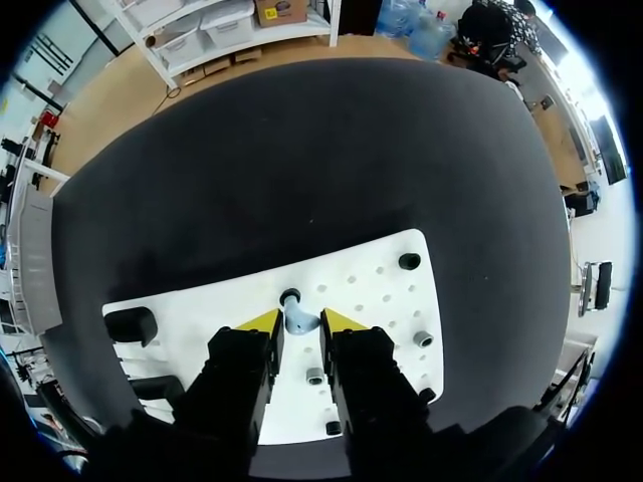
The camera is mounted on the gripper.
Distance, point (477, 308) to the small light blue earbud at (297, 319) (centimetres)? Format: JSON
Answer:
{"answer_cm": 16.0}
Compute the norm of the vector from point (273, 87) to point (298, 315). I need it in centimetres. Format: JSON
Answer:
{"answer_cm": 18.3}
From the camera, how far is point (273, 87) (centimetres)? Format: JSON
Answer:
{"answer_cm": 15.7}
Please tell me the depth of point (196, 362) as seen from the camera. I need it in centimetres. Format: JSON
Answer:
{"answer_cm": 12.5}
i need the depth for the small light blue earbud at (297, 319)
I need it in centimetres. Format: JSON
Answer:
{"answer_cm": 9.7}
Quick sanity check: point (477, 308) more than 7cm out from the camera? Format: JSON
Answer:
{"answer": true}
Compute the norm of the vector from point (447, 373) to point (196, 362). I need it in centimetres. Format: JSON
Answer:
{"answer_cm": 21.1}
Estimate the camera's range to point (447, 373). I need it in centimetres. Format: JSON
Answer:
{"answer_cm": 12.8}
